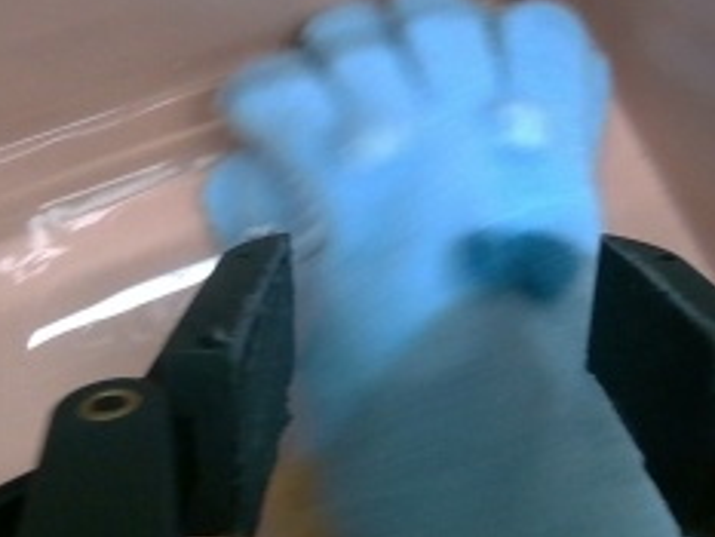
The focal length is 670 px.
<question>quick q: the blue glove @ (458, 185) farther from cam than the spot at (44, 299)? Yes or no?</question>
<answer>no</answer>
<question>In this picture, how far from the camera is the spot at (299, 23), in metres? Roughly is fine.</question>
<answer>I'd estimate 0.14 m.</answer>
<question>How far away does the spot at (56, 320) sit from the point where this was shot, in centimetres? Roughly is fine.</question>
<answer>It's about 14 cm away.</answer>
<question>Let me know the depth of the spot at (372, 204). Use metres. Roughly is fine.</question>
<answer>Somewhere near 0.10 m.</answer>
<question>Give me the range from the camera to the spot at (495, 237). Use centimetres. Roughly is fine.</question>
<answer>Its depth is about 10 cm.</answer>
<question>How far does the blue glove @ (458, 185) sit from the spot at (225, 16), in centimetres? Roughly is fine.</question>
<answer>Straight line: 6 cm.</answer>
